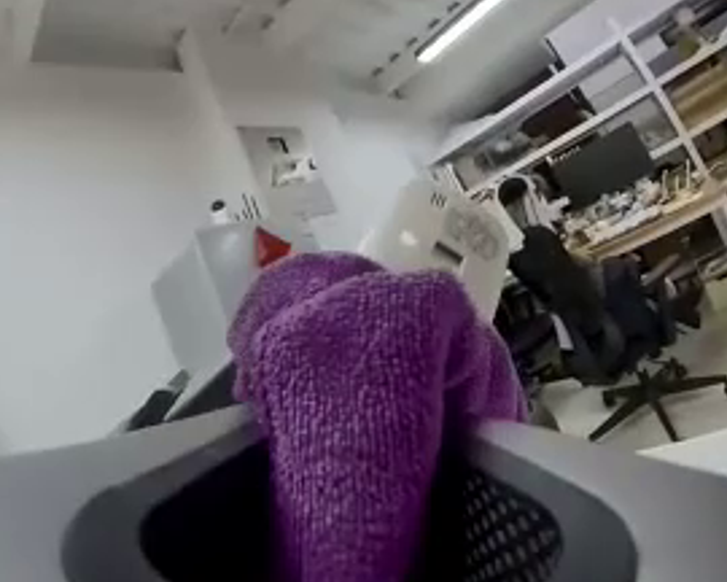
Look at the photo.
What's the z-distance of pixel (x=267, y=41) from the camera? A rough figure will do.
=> approx. 8 feet
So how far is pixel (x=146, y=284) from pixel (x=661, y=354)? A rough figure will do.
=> approx. 7 feet
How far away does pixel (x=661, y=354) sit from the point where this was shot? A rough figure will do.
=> approx. 5 feet
